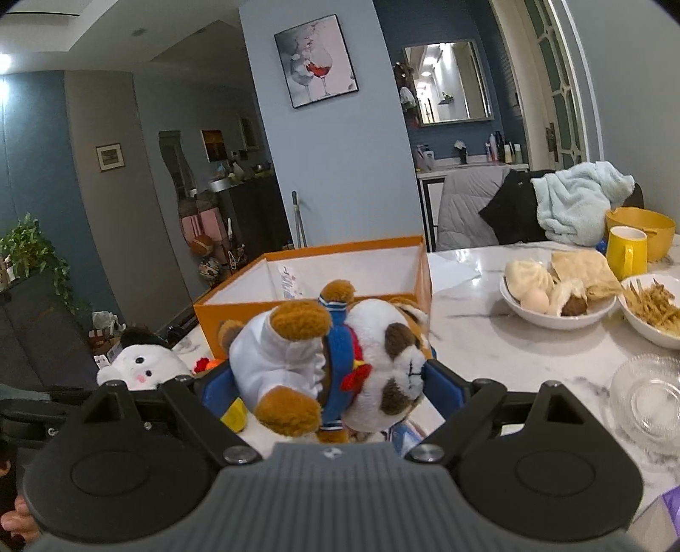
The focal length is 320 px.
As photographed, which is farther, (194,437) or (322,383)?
(322,383)

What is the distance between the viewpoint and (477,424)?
0.219 ft

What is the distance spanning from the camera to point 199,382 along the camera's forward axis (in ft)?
0.33

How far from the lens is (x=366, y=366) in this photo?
0.367 feet

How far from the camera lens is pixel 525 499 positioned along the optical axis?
41 mm

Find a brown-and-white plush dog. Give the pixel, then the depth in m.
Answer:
[340, 353], 0.109 m

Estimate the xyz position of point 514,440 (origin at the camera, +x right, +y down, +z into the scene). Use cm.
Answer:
(3.7, 3.2, 5.7)

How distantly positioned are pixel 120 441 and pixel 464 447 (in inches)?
2.98

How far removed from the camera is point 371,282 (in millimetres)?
521

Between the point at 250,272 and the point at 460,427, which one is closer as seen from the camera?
the point at 460,427

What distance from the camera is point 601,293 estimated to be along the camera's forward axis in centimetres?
34.3

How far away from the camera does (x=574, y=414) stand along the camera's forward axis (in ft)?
0.21

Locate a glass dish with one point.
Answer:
(650, 395)

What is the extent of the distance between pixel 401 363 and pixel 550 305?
35.4 centimetres

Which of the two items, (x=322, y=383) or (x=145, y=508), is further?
(x=322, y=383)

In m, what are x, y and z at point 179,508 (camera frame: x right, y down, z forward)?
(-0.028, 0.036, 0.038)

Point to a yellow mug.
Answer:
(627, 251)

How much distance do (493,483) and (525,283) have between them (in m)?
0.41

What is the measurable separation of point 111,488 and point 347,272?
49.4 cm

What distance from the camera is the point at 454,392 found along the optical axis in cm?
10.3
